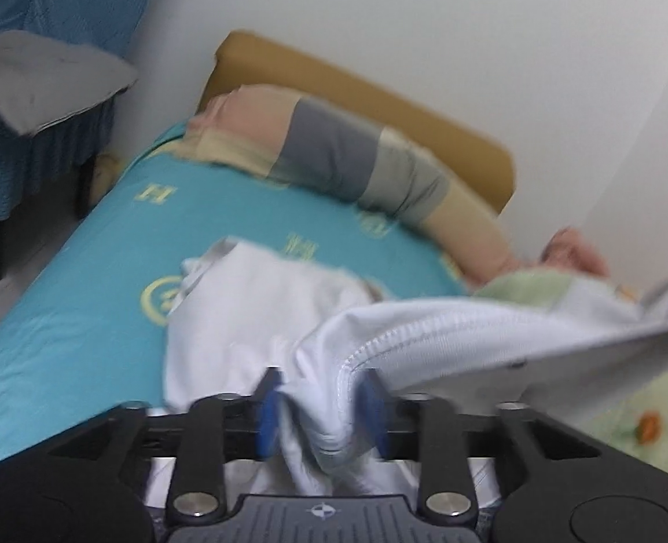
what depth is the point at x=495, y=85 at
Measured from the camera, the point at x=495, y=85 is 41.9 in away.
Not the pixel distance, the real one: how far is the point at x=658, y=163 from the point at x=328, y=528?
Between the point at x=658, y=163 and the point at x=328, y=528, the distance is 55.5 in.
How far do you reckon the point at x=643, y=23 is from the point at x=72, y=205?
The point at x=643, y=23 and the point at x=72, y=205 are 69.7 in apart.
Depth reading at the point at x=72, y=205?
From the viewpoint of this photo, the point at x=72, y=205 is 39.4 in away.
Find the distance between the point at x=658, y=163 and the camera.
In camera coordinates, the point at x=658, y=163 has a depth of 39.4 in.
